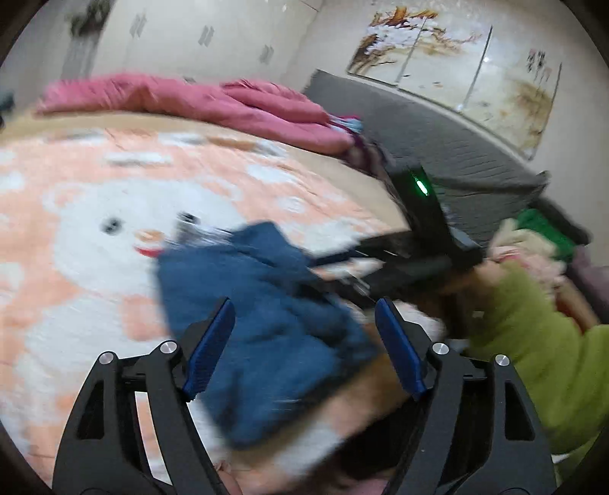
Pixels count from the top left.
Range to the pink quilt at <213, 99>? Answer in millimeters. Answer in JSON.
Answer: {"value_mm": 863}
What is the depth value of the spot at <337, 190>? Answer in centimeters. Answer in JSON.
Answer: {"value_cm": 66.7}
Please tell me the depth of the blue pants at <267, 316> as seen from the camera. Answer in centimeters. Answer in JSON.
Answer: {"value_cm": 20.4}
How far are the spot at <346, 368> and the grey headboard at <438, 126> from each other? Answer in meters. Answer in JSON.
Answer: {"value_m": 1.591}
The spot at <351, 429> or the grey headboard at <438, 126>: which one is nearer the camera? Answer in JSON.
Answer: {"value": "spot at <351, 429>"}
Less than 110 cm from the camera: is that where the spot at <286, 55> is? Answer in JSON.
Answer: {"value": false}
